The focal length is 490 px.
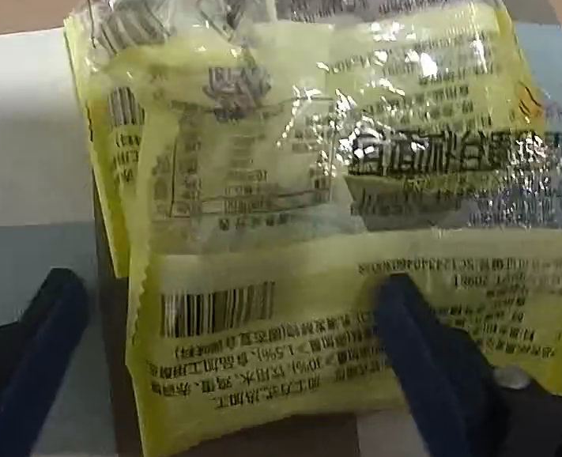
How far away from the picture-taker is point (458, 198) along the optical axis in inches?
4.26

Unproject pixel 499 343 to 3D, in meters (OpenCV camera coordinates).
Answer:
(0.057, 0.031, 0.116)

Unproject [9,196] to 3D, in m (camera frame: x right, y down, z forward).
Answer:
(-0.072, -0.007, 0.115)

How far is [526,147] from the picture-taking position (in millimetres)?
111

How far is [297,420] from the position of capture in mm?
120

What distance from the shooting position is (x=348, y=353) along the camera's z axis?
0.354 ft

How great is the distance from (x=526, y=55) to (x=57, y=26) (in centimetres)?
16.7

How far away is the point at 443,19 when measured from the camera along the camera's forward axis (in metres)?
0.11

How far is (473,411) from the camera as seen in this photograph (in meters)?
0.07

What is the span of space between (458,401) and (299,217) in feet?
0.16

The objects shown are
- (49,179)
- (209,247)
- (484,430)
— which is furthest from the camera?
(49,179)

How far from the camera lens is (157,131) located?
0.304ft

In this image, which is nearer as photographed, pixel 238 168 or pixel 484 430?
pixel 484 430

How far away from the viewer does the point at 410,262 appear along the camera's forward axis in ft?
0.34

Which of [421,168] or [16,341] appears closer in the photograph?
[16,341]

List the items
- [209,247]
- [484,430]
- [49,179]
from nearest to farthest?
[484,430], [209,247], [49,179]

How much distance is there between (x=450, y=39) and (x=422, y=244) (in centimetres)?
5.1

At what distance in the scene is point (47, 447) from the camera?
0.342 ft

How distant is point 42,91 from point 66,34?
1.9 cm

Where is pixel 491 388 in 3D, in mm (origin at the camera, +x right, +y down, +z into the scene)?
(37, 29, 77)

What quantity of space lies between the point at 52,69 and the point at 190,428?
0.342 ft

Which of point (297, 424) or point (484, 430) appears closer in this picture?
point (484, 430)
